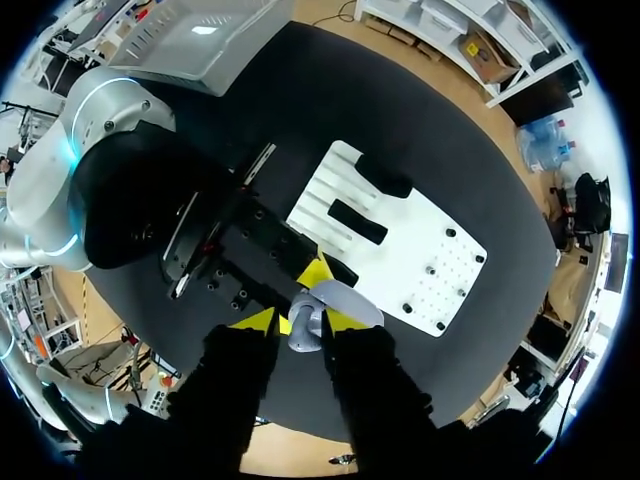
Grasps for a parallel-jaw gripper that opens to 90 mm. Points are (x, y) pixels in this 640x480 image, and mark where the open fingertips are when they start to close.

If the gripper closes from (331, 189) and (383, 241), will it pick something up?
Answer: Yes

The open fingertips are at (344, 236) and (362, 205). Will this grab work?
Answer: Yes

